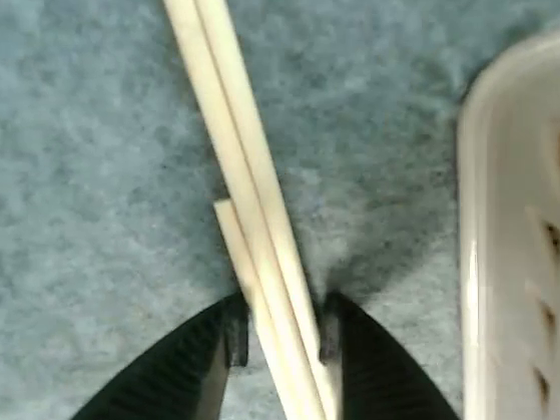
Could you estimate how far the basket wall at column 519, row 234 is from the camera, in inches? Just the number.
3.5

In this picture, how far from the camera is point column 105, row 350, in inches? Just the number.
4.7

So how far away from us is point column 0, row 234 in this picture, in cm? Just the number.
10.7

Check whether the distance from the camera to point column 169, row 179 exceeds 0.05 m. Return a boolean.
True

